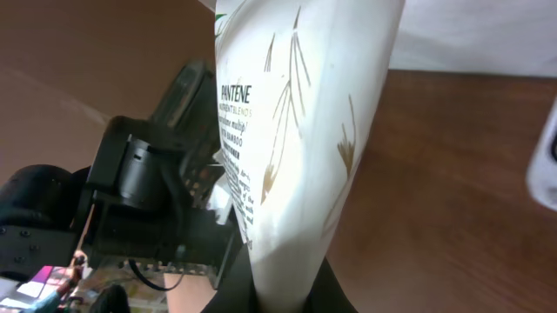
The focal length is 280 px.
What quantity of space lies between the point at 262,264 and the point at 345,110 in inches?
1.58

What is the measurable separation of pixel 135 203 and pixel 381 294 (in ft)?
1.033

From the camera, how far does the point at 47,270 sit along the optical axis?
226 millimetres

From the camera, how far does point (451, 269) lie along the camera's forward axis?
0.314 meters

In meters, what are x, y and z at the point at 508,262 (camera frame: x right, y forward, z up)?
(0.233, 0.280, -0.107)

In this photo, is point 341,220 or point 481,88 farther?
point 341,220

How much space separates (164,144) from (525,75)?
0.421m

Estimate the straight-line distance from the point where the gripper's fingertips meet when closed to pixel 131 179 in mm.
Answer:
174

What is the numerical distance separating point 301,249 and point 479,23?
14.86 inches

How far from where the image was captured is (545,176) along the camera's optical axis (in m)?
0.243

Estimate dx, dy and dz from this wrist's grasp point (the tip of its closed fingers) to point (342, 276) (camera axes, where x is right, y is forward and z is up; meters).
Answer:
(0.098, 0.319, -0.144)

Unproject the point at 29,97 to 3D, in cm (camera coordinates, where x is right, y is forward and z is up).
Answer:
(-55.9, 63.3, 13.1)

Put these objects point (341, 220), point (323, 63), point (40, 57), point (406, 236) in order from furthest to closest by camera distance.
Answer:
point (40, 57), point (341, 220), point (406, 236), point (323, 63)

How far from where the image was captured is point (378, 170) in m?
0.448

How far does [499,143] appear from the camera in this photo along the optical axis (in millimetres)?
331

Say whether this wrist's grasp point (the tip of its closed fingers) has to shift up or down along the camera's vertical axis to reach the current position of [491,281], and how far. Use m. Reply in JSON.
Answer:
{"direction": "down", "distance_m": 0.093}

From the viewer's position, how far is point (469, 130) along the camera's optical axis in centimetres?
36.4

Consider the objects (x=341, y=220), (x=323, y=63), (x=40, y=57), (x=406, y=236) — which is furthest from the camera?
(x=40, y=57)

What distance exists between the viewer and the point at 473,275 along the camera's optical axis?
29.6cm

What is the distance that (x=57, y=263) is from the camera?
21.7 centimetres

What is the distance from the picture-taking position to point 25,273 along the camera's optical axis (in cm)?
21.1

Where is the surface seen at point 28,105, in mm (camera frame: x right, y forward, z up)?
(-563, 635, 113)

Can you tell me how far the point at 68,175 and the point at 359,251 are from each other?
37.1 cm

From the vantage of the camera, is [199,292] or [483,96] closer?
[483,96]

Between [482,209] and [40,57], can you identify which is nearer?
[482,209]

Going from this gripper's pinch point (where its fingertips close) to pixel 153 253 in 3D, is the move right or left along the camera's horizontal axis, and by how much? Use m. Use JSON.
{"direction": "left", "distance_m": 0.110}

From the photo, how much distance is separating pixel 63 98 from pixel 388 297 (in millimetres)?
778
